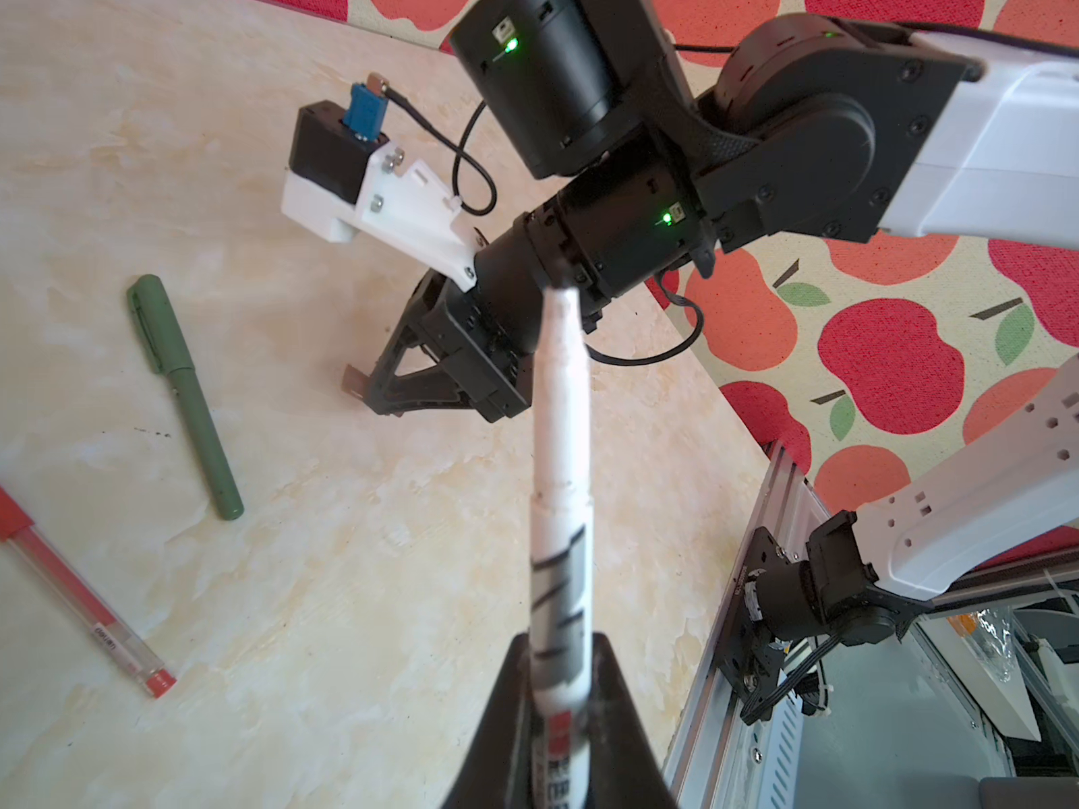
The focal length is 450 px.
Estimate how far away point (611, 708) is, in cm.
7.1
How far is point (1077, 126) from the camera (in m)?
0.140
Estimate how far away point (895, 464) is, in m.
0.651
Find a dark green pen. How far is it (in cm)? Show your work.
Location: (147, 298)
Endpoints: (139, 278), (232, 519)
Size in pixels = √((232 − 139)² + (519 − 278)²) = 258 px
True size ≈ 13.6 cm
Depth = focal length × true size / size in pixels = 450 × 13.6 / 258 = 23.7 cm
